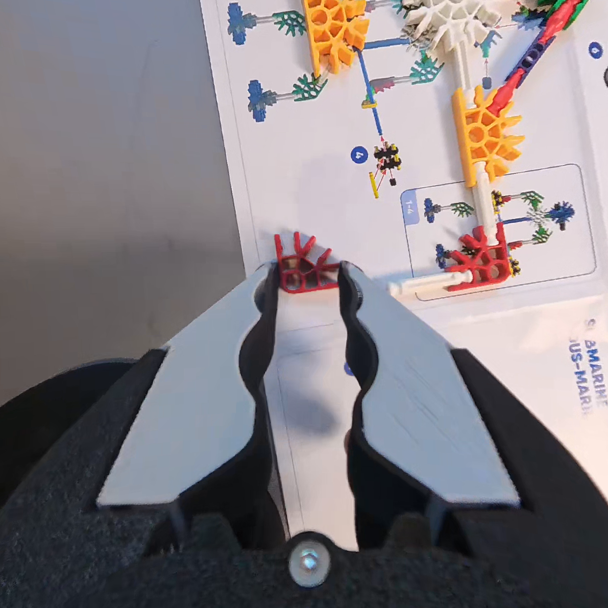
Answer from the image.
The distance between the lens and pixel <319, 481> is 156 mm.
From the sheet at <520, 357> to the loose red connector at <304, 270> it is 94 mm.
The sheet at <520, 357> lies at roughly 157 mm from the camera.
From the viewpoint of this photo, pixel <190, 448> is 71 mm away.
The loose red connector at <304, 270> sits 155 mm from the camera.
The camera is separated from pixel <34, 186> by 156 mm.
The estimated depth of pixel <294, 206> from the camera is 157 mm.
